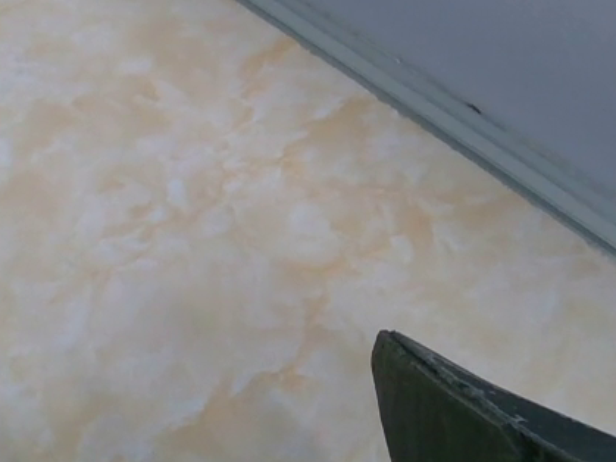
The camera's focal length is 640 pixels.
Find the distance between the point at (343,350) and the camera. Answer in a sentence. I'd estimate 8.9 inches.
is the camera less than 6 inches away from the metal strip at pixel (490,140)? No
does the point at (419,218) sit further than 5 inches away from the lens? Yes
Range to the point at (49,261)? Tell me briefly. Maybe 9.3 inches.
